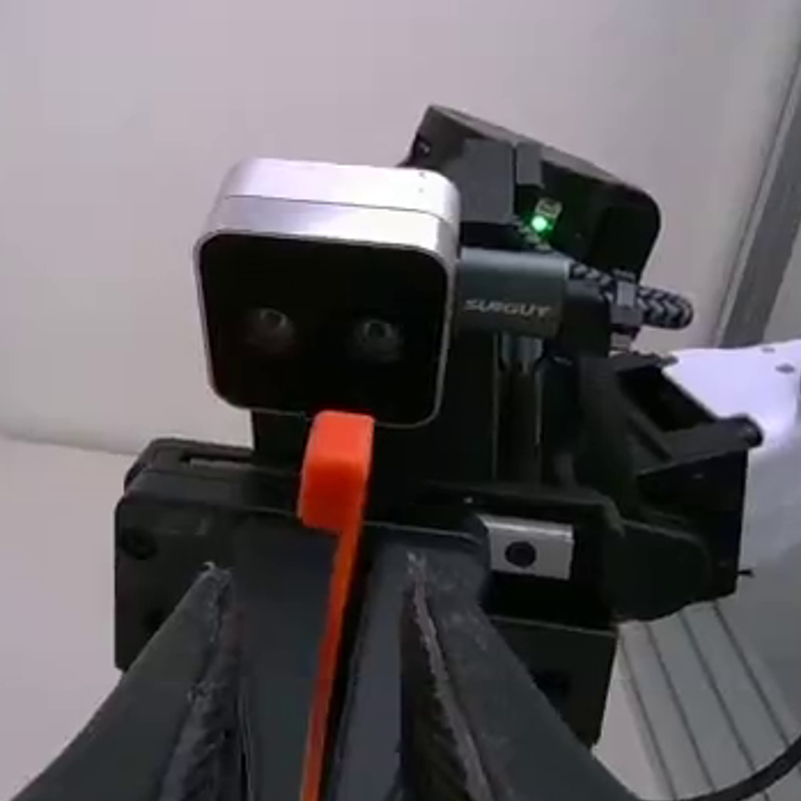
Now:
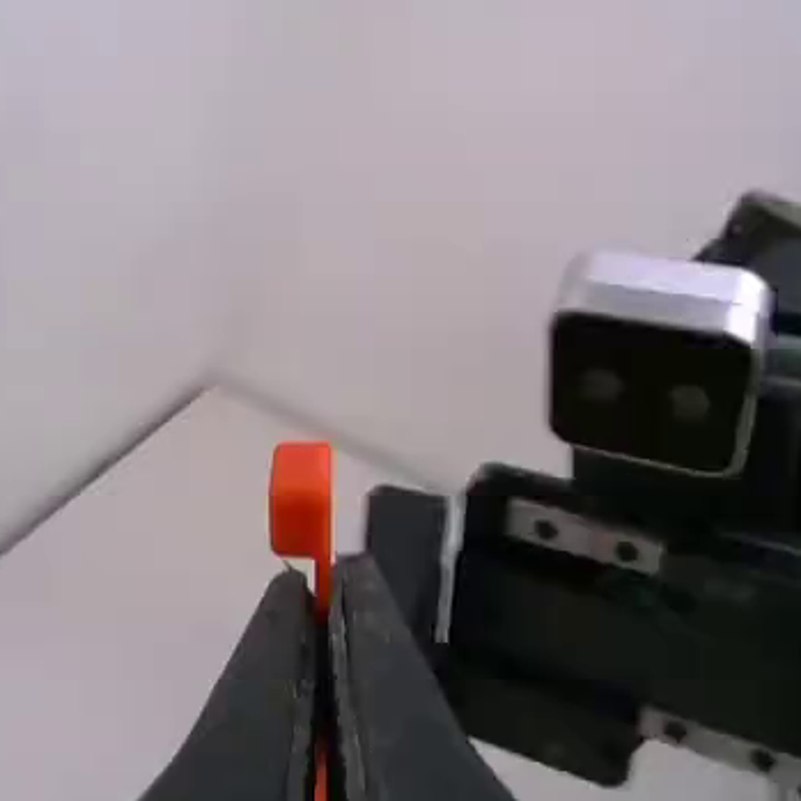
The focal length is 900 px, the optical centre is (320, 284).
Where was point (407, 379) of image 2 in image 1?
[191, 371]
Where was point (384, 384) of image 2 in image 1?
[170, 382]
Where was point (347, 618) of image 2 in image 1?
on the gripper
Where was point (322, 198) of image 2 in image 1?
[51, 213]
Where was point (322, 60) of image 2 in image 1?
[8, 72]
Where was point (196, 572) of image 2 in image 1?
[14, 640]
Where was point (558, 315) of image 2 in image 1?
moved
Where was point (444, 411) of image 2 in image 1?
hidden
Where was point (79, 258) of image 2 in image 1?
out of view
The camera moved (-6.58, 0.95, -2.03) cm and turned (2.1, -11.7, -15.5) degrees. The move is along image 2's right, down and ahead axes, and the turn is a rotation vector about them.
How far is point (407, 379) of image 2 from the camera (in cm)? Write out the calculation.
Same point in image 1: (191, 371)
Lens distortion: small
Corrected for the turn = (191, 371) rotated by (-2.1, 11.7, 15.5) degrees = (351, 390)
Shift in x = 351 − 407 = -56 px
Pixels from centre = 351 − 320 = 31 px
Depth = (focal length × move right − pixels from centre × move ahead) ÷ shift = (900 × (-6.58) − 31 × (-2.03)) ÷ (-56) = (-5922 − (-62.93)) ÷ (-56) = -5859.07 ÷ (-56) = 104.6 cm
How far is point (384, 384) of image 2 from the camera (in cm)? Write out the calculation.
Same point in image 1: (170, 382)
Lens distortion: small
Corrected for the turn = (170, 382) rotated by (-2.1, 11.7, 15.5) degrees = (328, 395)
Shift in x = 328 − 384 = -56 px
Pixels from centre = 328 − 320 = 8 px
Depth = (focal length × move right − pixels from centre × move ahead) ÷ shift = (900 × (-6.58) − 8 × (-2.03)) ÷ (-56) = (-5922 − (-16.24)) ÷ (-56) = -5905.76 ÷ (-56) = 105.5 cm
